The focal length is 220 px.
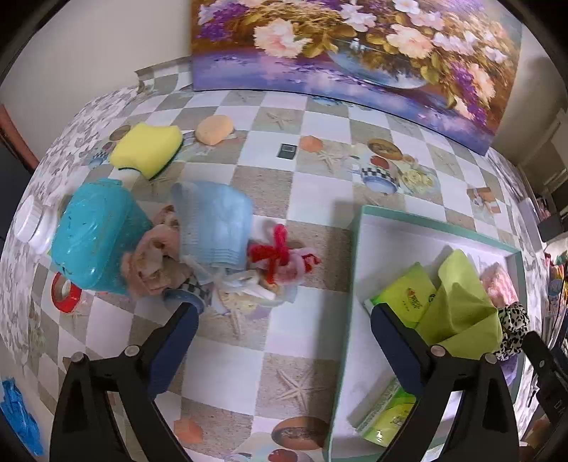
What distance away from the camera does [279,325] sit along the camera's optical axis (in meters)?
0.17

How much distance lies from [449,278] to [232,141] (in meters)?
0.30

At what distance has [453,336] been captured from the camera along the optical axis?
0.461 feet

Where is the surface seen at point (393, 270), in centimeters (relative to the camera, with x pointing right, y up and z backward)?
(10.6, -2.5, -19.0)

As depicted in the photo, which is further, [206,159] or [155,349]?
[206,159]

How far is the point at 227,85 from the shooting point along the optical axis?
290mm

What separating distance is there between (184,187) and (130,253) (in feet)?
0.22

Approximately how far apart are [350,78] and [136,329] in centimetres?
43.2

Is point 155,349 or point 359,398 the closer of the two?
point 155,349

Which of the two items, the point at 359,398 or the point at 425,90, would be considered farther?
the point at 425,90

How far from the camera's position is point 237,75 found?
0.903 feet

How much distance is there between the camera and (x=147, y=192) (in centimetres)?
21.8

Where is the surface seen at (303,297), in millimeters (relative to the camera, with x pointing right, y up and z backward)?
(18, -46, -182)

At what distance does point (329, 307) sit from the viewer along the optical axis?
179 mm

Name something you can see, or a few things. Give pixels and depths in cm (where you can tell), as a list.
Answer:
- blue cloth [213,220]: 16.6 cm
- teal plastic box [96,235]: 10.6 cm
- tray [355,284]
- flower painting [355,53]
- orange sponge [215,130]: 23.8 cm
- yellow sponge [149,149]: 20.9 cm

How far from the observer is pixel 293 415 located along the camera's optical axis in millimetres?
143

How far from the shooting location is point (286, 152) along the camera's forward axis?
0.24 m

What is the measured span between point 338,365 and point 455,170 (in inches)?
12.94
